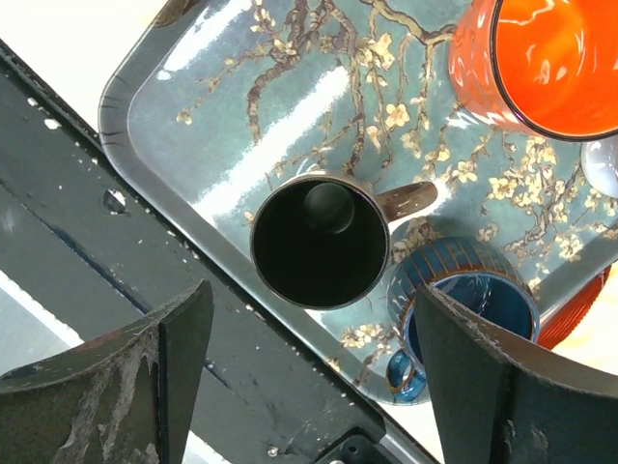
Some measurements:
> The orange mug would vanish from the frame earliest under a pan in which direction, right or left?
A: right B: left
B
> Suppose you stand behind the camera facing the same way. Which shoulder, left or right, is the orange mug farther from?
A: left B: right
A
